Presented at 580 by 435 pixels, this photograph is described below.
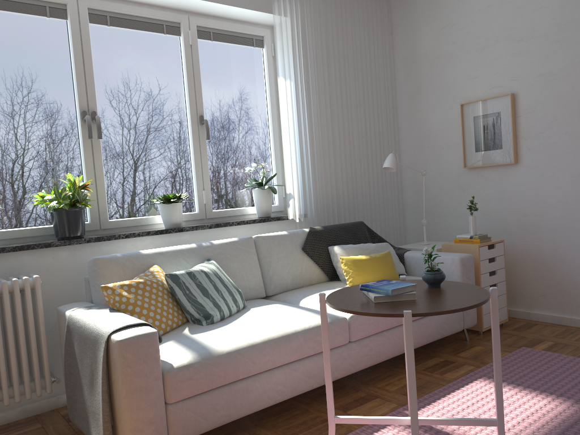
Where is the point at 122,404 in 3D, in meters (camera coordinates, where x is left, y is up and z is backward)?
(0.65, -0.69, -1.96)

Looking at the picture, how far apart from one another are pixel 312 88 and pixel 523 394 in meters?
2.56

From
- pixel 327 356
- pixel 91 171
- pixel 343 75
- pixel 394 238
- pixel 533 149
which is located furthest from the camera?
pixel 394 238

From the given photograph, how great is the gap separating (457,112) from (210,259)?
247 cm

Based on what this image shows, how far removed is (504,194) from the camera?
3.91 metres

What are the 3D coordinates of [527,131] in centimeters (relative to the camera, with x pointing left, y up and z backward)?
(-176, 70, -372)

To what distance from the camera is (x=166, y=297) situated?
2.57 meters

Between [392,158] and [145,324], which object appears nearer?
[145,324]

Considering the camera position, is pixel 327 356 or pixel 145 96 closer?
pixel 327 356

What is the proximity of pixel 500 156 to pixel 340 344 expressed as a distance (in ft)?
7.09

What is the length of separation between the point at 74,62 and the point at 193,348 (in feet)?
6.55

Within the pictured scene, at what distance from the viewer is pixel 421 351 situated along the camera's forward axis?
130 inches

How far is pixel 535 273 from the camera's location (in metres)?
3.78

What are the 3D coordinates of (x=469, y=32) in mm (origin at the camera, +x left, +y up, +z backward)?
(-1430, 1546, -4007)

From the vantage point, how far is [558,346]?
3.20 metres

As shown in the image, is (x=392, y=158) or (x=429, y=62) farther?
(x=429, y=62)

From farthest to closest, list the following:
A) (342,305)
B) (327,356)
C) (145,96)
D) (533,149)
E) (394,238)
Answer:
(394,238) → (533,149) → (145,96) → (327,356) → (342,305)

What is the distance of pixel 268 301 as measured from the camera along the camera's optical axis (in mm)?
3047

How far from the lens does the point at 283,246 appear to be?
337 cm

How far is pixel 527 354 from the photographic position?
307 cm

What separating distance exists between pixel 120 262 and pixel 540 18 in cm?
329

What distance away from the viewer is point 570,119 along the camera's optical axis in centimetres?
349

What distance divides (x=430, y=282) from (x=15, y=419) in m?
2.29
